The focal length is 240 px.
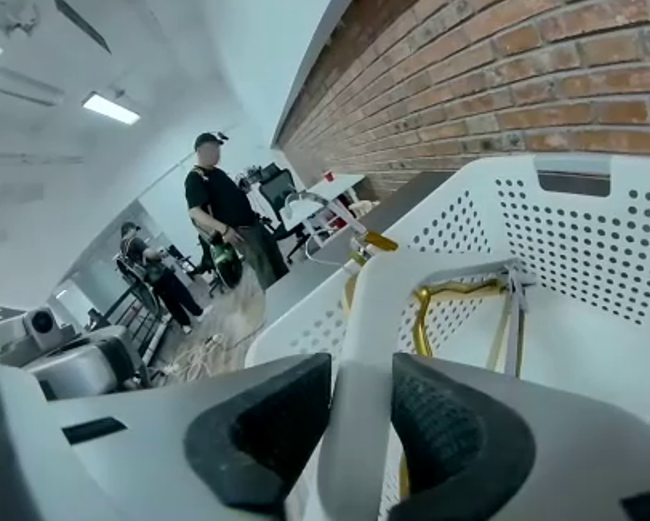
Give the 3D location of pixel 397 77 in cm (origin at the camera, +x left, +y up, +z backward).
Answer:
(-23.5, 62.4, -66.5)

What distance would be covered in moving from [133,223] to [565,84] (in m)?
5.221

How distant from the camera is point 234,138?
3.610m

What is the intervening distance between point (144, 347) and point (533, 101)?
487.2 centimetres

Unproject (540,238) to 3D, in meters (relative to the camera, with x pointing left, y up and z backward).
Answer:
(-0.261, 0.021, -0.227)

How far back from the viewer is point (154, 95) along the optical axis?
117.34 inches

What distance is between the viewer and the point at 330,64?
944mm

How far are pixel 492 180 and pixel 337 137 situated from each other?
1451mm

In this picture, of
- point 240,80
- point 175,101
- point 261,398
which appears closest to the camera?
point 261,398

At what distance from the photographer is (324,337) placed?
0.856 ft

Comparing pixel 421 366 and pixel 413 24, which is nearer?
pixel 421 366

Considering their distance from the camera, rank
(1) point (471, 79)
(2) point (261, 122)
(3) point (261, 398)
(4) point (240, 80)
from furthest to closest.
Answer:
(2) point (261, 122)
(4) point (240, 80)
(1) point (471, 79)
(3) point (261, 398)

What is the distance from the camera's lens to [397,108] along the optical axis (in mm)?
785

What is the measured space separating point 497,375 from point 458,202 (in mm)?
246

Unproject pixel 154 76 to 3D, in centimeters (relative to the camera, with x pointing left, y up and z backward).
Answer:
(244.6, 240.6, -246.2)

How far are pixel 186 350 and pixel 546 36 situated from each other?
3.948 meters

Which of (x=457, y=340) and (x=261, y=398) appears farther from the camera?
(x=457, y=340)

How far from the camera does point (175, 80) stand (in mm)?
2969

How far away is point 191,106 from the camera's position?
10.666 ft

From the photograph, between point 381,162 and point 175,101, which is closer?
point 381,162

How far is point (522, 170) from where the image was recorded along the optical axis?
199 millimetres

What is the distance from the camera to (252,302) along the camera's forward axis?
2.954 metres

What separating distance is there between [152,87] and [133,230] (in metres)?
2.352
